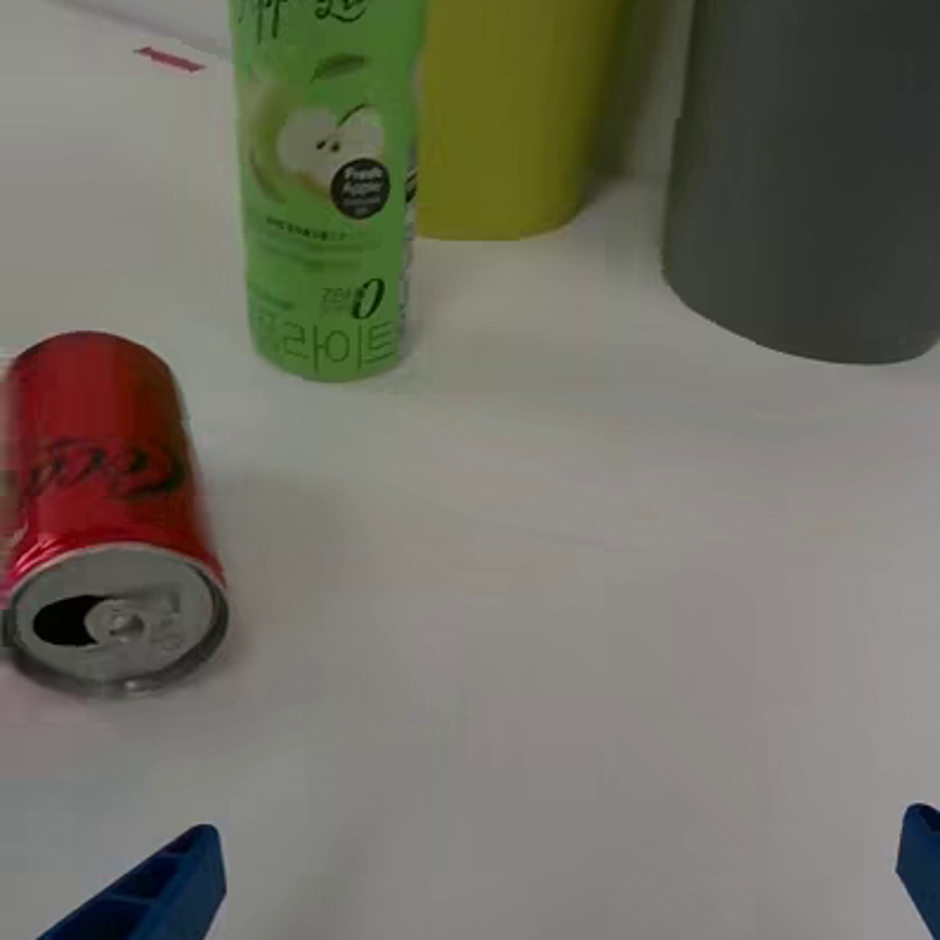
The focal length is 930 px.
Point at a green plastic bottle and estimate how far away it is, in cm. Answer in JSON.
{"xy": [329, 121], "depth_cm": 30.2}
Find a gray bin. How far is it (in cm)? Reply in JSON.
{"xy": [886, 76], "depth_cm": 36.2}
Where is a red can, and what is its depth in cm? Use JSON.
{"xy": [107, 513], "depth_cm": 21.8}
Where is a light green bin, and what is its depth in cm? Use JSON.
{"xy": [508, 27], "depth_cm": 41.6}
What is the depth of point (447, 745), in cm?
25.1
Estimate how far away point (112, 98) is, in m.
0.557
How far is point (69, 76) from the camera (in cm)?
57.1
